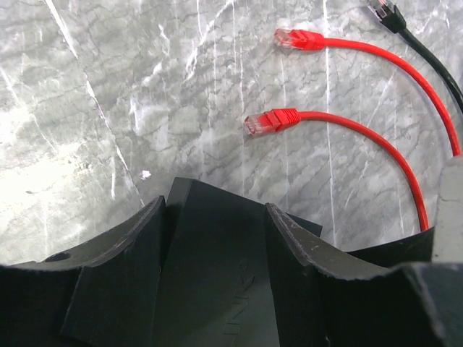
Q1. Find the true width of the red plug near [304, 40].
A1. ~1.5 cm

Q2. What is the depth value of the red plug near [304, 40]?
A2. ~21.3 cm

